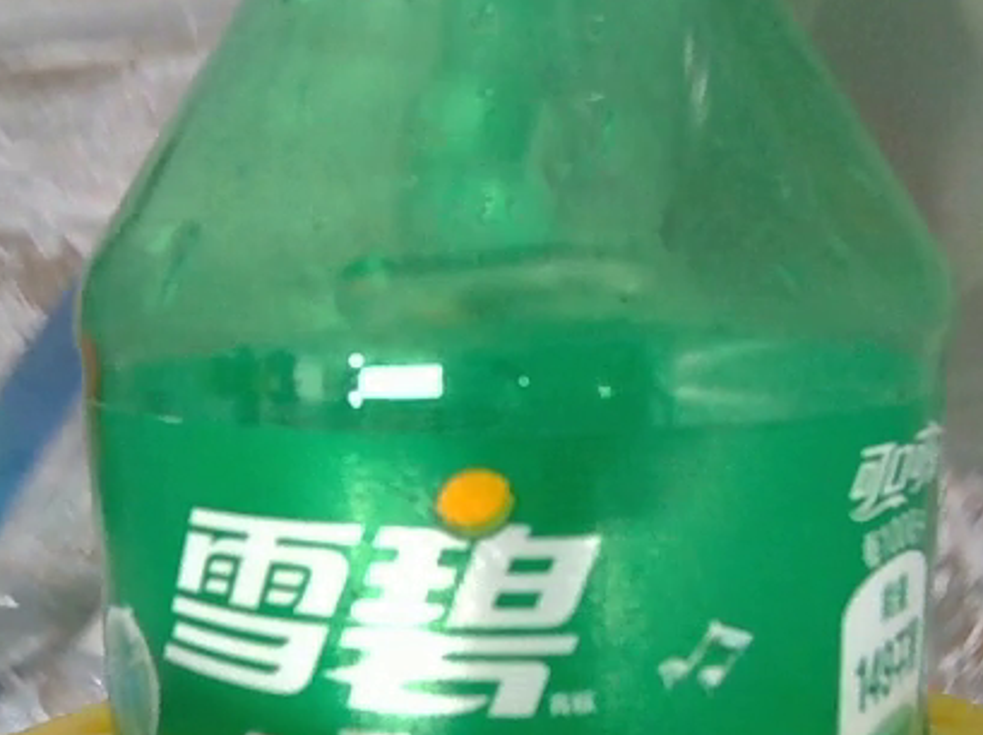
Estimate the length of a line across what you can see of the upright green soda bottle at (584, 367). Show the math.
Actual span: about 5.7 cm
Opposite edges: (85, 367), (938, 367)
Apparent span = 938 - 85 = 853 px
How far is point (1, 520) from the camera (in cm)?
29.5
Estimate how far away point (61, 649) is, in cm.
30.2
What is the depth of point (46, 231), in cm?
35.0
